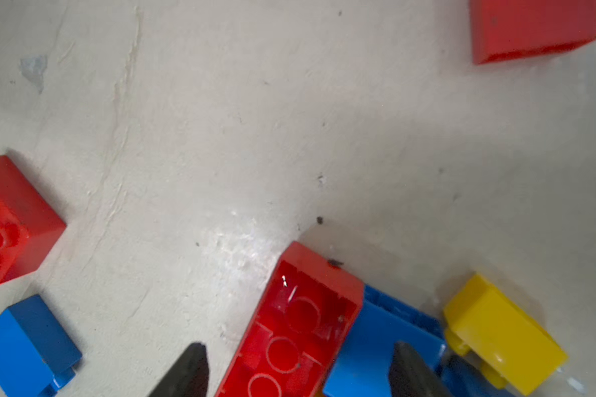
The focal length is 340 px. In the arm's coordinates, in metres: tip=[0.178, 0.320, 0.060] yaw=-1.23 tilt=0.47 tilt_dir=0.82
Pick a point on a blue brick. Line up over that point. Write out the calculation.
Blue brick: at (390, 321)
Spot straight below the gripper: (313, 321)
Error right in the picture ≈ 0.027 m
Error up in the picture ≈ 0.000 m
Picture right, in the arm's axes = (cos(yaw), sin(yaw)) = (cos(-1.23), sin(-1.23)) = (0.334, -0.942)
Picture up, in the arm's axes = (-sin(yaw), cos(yaw)) = (0.942, 0.334)
Move = error right × picture right + error up × picture up = 0.027 × (0.334, -0.942) + 0.000 × (0.942, 0.334) = (0.009, -0.025) m
Target = tip + move = (0.178, 0.320) + (0.009, -0.025) = (0.187, 0.295) m
Distance to move = √(0.009² + (-0.025)²) = 0.027 m
Lined up before moving (within 0.02 m)? 0.027 ≥ 0.02, so no
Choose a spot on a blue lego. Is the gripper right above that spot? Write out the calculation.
Blue lego: at (25, 348)
Spot straight below the gripper: (313, 321)
Error right in the picture ≈ -0.137 m
Error up in the picture ≈ -0.029 m
Picture right, in the arm's axes = (cos(yaw), sin(yaw)) = (cos(-1.23), sin(-1.23)) = (0.334, -0.942)
Picture up, in the arm's axes = (-sin(yaw), cos(yaw)) = (0.942, 0.334)
Move = error right × picture right + error up × picture up = -0.137 × (0.334, -0.942) + (-0.029) × (0.942, 0.334) = (-0.073, 0.119) m
Target = tip + move = (0.178, 0.320) + (-0.073, 0.119) = (0.105, 0.439) m
Distance to move = √((-0.073)² + 0.119²) = 0.140 m
Lined up (within 0.02 m)? 0.140 ≥ 0.02, so no
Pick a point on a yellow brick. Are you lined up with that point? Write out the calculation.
Yellow brick: at (490, 327)
Spot straight below the gripper: (313, 321)
Error right in the picture ≈ 0.059 m
Error up in the picture ≈ 0.001 m
Picture right, in the arm's axes = (cos(yaw), sin(yaw)) = (cos(-1.23), sin(-1.23)) = (0.334, -0.942)
Picture up, in the arm's axes = (-sin(yaw), cos(yaw)) = (0.942, 0.334)
Move = error right × picture right + error up × picture up = 0.059 × (0.334, -0.942) + 0.001 × (0.942, 0.334) = (0.021, -0.055) m
Target = tip + move = (0.178, 0.320) + (0.021, -0.055) = (0.199, 0.265) m
Distance to move = √(0.021² + (-0.055)²) = 0.059 m
Lined up (within 0.02 m)? 0.059 ≥ 0.02, so no
